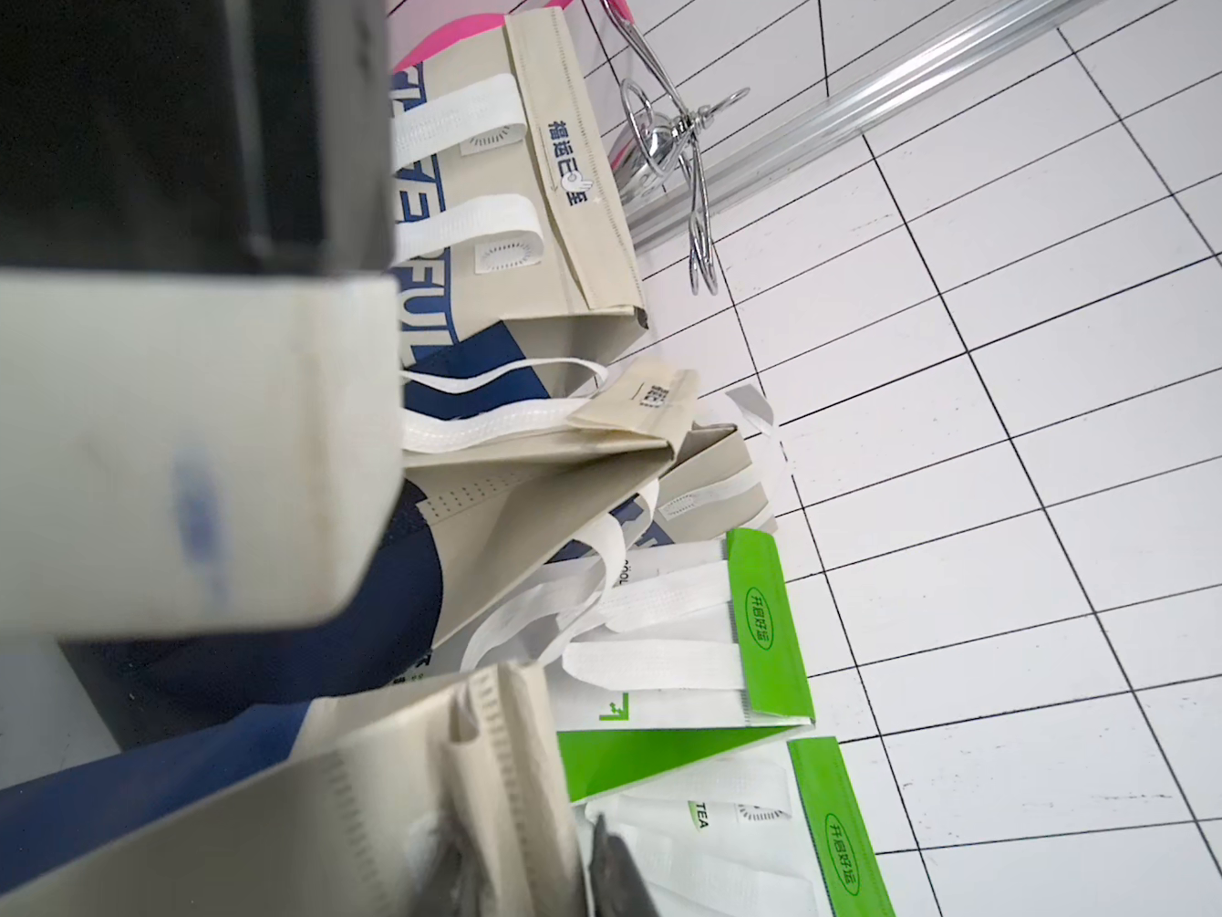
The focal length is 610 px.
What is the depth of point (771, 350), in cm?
60.9
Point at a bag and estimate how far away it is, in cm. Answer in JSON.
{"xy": [515, 247], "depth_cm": 29.4}
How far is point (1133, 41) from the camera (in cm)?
52.1
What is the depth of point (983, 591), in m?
0.479
